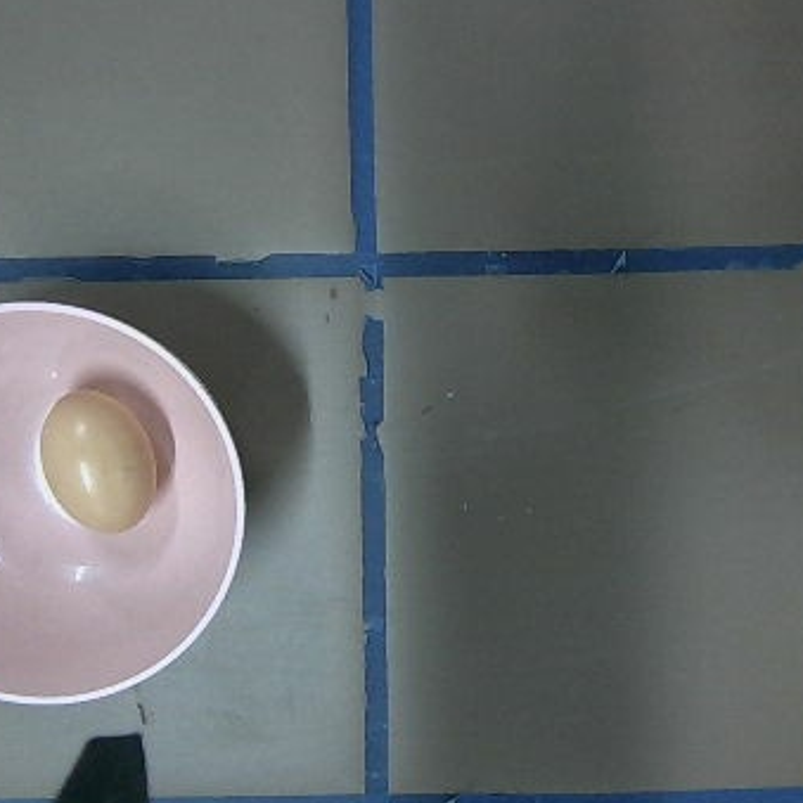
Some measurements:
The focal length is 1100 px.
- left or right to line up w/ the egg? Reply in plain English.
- The answer is left.
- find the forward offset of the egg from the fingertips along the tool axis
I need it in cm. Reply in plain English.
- Looks like 26.5 cm.
